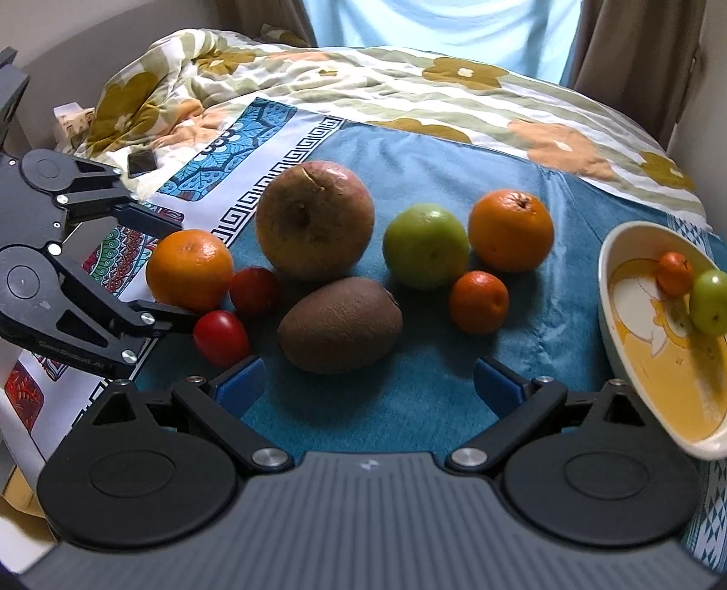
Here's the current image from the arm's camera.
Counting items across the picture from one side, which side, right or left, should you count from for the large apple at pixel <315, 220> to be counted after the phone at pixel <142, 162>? left
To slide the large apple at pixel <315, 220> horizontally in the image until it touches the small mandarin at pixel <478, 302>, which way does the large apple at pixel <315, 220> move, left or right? right
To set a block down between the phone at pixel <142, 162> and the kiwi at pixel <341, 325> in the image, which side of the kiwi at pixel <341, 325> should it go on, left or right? left
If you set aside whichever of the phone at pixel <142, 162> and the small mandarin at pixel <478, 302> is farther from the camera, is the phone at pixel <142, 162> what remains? no
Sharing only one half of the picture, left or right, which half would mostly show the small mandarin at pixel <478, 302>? right
